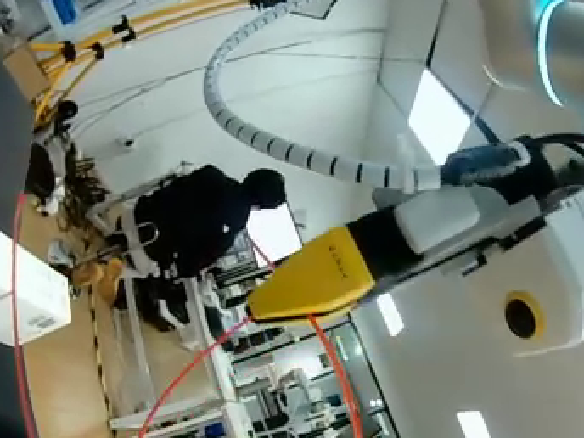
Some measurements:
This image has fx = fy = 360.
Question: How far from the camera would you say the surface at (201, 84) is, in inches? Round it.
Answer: 99 inches

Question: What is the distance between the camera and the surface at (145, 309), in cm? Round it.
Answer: 289 centimeters

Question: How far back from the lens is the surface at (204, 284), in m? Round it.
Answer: 1.91 meters

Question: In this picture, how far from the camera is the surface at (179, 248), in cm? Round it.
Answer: 171 centimeters

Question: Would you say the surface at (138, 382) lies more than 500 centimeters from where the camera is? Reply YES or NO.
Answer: NO

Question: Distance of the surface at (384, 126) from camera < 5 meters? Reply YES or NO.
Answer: YES

